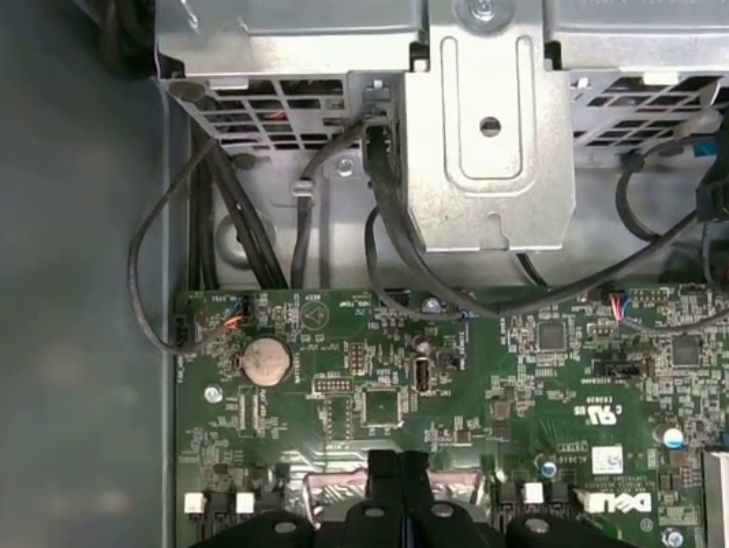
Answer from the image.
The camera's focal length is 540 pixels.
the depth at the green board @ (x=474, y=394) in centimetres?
about 23.4 centimeters
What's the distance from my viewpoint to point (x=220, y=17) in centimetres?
about 15.6 centimeters
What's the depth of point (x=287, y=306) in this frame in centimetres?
about 23.5 centimeters
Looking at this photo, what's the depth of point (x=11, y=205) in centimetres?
about 13.2 centimeters
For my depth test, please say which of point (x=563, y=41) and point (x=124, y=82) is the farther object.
point (x=124, y=82)
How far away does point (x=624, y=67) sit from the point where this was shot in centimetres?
about 15.9 centimeters
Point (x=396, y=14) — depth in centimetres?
about 15.6 centimeters
